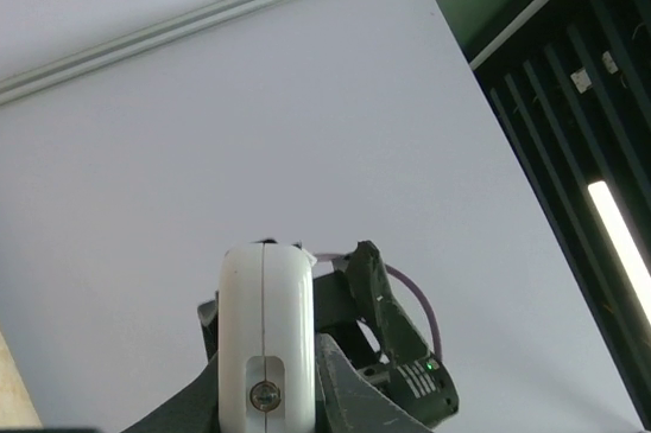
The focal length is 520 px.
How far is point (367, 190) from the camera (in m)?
0.92
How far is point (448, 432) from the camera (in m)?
0.90
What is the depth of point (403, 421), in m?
0.09
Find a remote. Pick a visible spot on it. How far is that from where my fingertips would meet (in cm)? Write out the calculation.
Where the fingertips would meet: at (280, 344), depth ≈ 14.9 cm
Remote: at (265, 301), depth ≈ 8.9 cm
Ahead = object depth - fingertip depth = 8.9 - 14.9 = -6.0 cm
Right of the fingertips ≈ -0.3 cm
Down from the fingertips ≈ -1.5 cm
Distance = sqrt(ahead^2 + right^2 + down^2) = sqrt((-6.0)^2 + (-0.3)^2 + (-1.5)^2) = 6.2 cm
